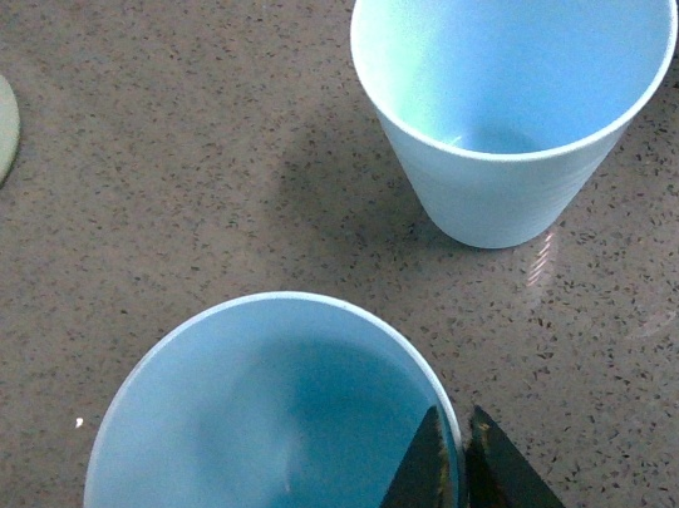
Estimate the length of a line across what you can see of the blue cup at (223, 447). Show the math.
Actual size ≈ 7.1 cm
Opposite edges: (94, 447), (461, 447)
Apparent size = 461 − 94 = 367 px
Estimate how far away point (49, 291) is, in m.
0.21
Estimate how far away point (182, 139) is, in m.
0.22
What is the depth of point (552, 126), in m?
0.18
